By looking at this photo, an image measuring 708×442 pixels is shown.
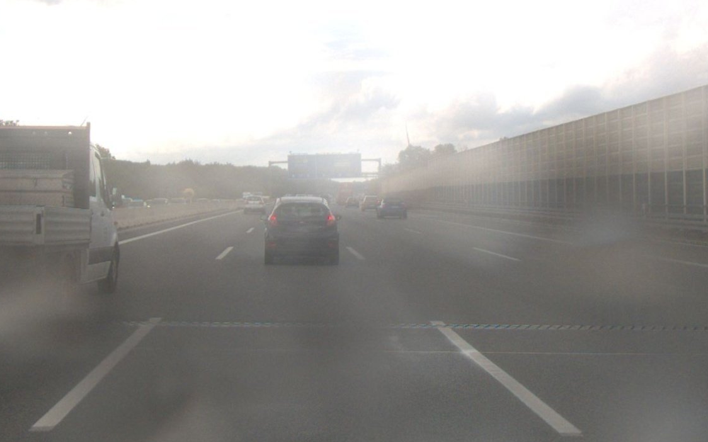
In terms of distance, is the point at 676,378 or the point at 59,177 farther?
the point at 59,177

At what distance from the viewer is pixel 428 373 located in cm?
892

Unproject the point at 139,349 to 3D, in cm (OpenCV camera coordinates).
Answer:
(-213, 121, 1000)

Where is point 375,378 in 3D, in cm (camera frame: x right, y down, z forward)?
(17, 125, 855)

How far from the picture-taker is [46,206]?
38.1 feet

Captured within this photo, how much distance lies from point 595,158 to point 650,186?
8210 millimetres

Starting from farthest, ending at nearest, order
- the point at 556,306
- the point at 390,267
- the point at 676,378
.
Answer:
the point at 390,267
the point at 556,306
the point at 676,378

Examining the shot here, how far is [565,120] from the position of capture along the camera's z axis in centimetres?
5926

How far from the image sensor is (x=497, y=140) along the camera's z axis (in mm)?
79195

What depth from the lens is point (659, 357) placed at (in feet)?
32.6

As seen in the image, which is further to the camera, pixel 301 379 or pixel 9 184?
pixel 9 184

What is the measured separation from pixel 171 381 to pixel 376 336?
11.2 ft

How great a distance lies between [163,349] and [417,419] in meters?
3.82

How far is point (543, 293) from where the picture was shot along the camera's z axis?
15919 mm

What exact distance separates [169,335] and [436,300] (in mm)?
5023

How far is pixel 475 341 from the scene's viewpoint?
1081 cm

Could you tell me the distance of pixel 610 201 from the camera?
51482 millimetres

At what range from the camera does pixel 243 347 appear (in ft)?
33.8

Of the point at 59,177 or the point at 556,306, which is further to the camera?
the point at 556,306

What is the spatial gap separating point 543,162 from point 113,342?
5689cm

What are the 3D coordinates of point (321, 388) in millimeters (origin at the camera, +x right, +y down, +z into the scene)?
(-260, 1256, 8038)

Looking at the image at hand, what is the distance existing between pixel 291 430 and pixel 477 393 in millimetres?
1992

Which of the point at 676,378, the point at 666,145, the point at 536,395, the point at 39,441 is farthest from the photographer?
the point at 666,145
